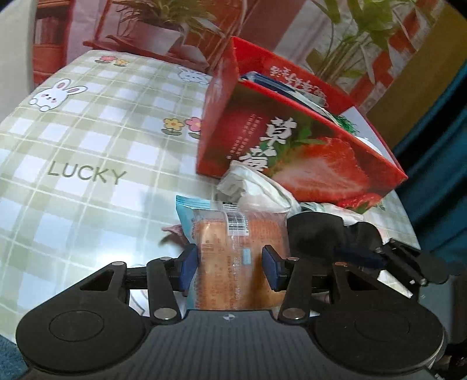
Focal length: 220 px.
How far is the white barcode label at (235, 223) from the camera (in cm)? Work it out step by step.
Physical size ≈ 2.0 cm
Edges: (234, 211), (237, 235)
Apparent size = √((237 - 234)² + (235 - 211)²) = 24 px
Distance from the camera = focal length · physical size / apparent size = 220 · 2.0 / 24 = 18.3 cm
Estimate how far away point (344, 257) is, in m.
0.20
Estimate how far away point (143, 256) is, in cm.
18.2
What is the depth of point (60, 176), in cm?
18.3
